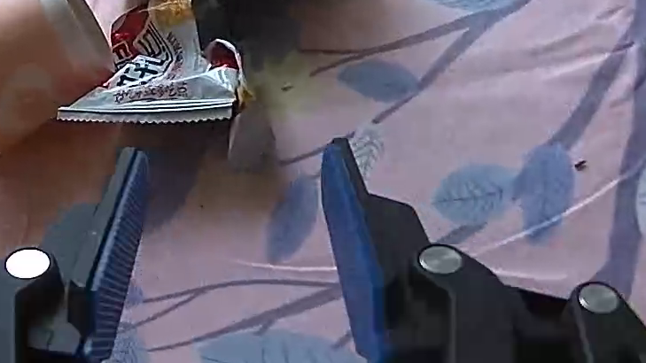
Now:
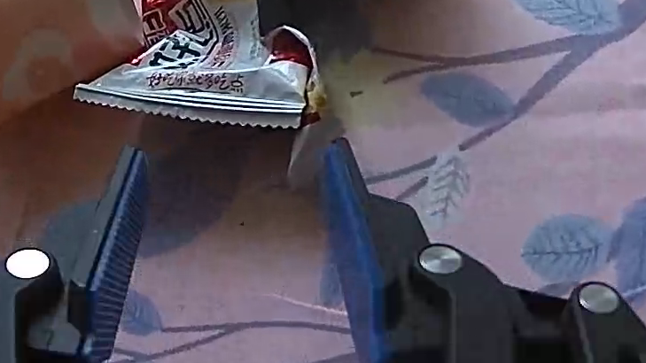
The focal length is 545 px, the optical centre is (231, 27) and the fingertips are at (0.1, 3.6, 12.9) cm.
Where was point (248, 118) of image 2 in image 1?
[192, 115]
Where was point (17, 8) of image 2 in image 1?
[4, 53]
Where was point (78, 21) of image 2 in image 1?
[55, 58]
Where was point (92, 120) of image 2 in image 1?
[77, 137]
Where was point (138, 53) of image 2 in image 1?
[108, 78]
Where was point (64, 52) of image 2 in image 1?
[45, 84]
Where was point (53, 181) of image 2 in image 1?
[51, 193]
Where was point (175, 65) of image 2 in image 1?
[137, 83]
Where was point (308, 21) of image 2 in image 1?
[246, 34]
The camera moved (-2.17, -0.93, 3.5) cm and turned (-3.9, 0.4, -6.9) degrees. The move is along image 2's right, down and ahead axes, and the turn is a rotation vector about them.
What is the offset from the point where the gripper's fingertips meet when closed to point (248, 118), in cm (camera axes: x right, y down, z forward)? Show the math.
Same point in image 1: (192, 115)
Lens distortion: small
Corrected for the turn = (192, 115) rotated by (3.9, -0.4, 6.9) degrees = (181, 72)
Disparity in x = 181 - 248 = -67 px
Pixels from centre = 181 - 231 = -50 px
Depth = (focal length * move right - pixels from centre * move ahead) / disparity = (545 * (-2.17) - (-50) * 3.5) / (-67) = (-1182.65 - (-175)) / (-67) = -1007.65 / (-67) = 15.0 cm
Right of the camera = (x - centre x) * depth / focal length = (248 - 231) * 15.0 / 545 = 0.5 cm
Down from the camera = (y - centre y) * depth / focal length = (118 - 27) * 15.0 / 545 = 2.5 cm
From the fingertips = (right, down, depth) - fingertips = (0.5, 2.5, 15.0) - (0.1, 3.6, 12.9) = (0.4, -1.1, 2.1) cm
Between the fingers? no
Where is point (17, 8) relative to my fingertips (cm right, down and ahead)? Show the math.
Same point in image 1: (4, 53)
Lens distortion: too large to triangulate
Estimated depth ≈ 18.2 cm
Right of the camera ≈ -7.6 cm
Down from the camera ≈ -0.7 cm
From the fingertips = (right, down, depth) - fingertips = (-7.6, -0.7, 18.2) - (0.1, 3.6, 12.9) = (-7.7, -4.3, 5.3) cm
Between the fingers? no
